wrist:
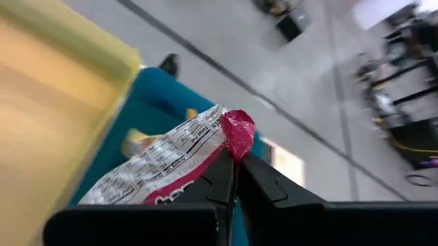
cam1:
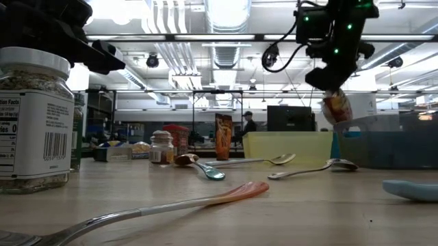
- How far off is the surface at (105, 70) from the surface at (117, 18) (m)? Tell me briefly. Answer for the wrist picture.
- 1.38 m or so.
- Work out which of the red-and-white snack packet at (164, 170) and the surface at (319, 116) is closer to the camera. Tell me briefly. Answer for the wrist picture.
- The red-and-white snack packet at (164, 170) is closest.
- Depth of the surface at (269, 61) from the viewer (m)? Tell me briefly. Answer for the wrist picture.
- Maybe 2.31 m.
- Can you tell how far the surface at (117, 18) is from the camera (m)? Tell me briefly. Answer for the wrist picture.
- About 1.41 m from the camera.
